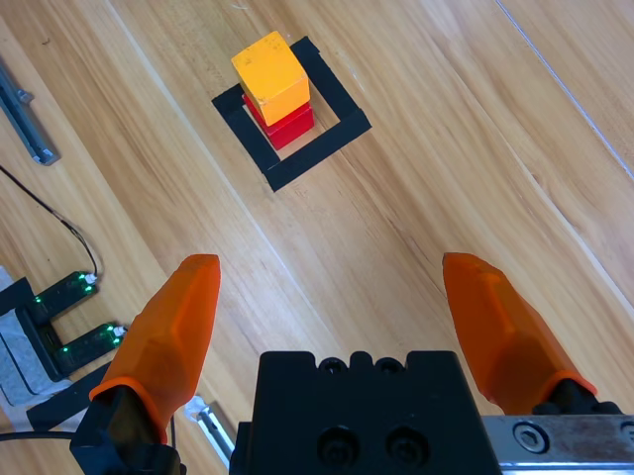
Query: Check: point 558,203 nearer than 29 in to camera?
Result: yep
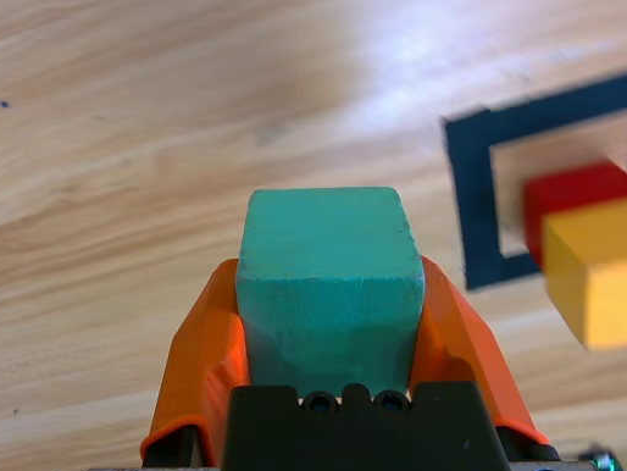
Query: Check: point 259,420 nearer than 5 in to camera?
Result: yep
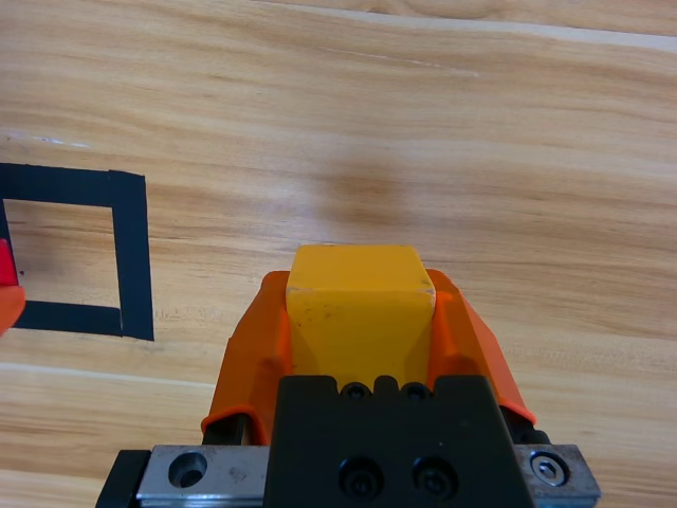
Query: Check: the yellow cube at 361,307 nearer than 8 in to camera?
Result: yep
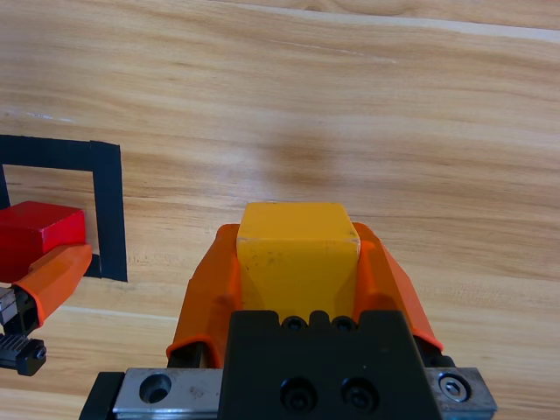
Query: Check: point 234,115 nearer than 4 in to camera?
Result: nope
